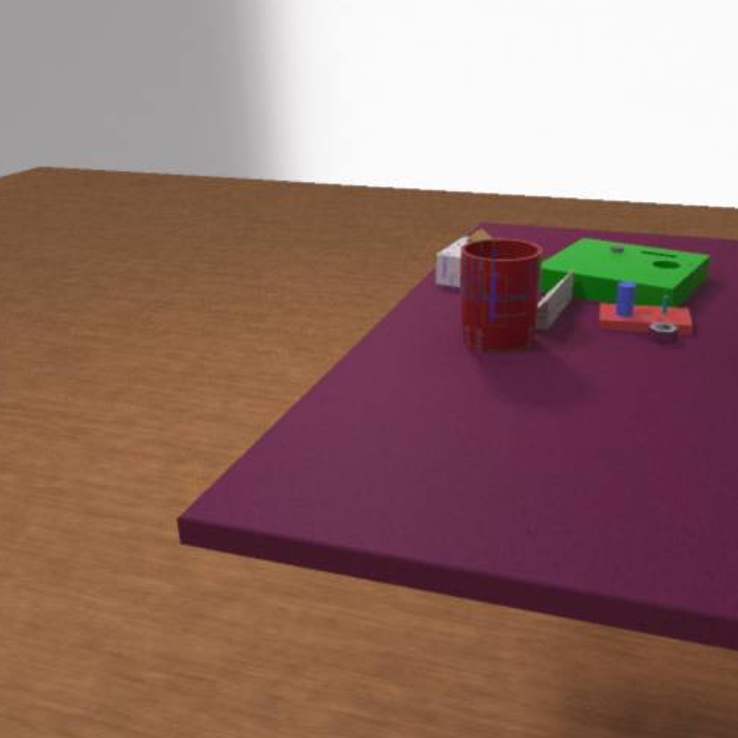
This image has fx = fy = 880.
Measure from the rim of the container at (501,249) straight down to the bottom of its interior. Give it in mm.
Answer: Around 118 millimeters
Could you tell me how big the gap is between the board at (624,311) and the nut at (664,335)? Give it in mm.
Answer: Around 8 millimeters
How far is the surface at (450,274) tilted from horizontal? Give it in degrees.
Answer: Around 90 degrees
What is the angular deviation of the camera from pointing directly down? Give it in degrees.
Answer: Around 67 degrees
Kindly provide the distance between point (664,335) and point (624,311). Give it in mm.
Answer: Around 77 millimeters
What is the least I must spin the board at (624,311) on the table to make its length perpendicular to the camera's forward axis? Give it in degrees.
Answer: Around 14 degrees
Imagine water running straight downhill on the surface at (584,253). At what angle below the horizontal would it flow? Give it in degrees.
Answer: Around 0 degrees
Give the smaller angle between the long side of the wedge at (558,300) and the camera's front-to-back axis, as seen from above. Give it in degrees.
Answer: Around 26 degrees
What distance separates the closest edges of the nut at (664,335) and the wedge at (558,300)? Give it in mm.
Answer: Around 130 millimeters
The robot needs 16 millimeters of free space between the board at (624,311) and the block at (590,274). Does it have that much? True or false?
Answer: False
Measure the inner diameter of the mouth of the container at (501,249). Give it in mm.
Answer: Around 91 millimeters
